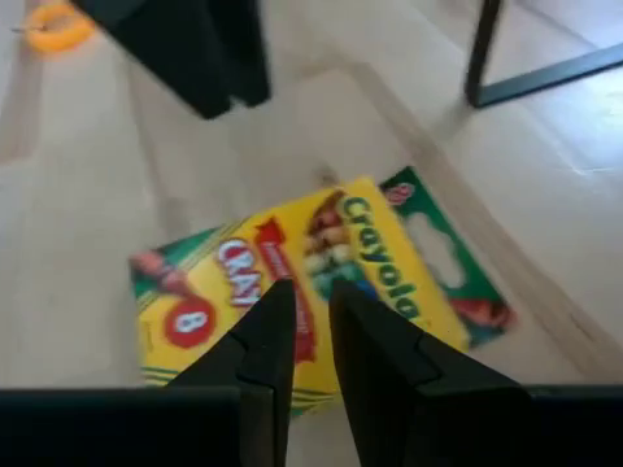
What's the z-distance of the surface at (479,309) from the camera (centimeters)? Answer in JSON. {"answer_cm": 13.5}
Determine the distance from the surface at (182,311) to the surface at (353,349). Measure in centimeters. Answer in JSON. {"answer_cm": 7.4}
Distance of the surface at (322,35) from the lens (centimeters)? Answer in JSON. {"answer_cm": 23.8}
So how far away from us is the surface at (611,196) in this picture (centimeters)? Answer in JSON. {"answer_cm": 16.0}
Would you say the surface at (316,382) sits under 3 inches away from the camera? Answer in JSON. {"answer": false}
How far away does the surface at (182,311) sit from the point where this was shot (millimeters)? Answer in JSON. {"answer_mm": 139}
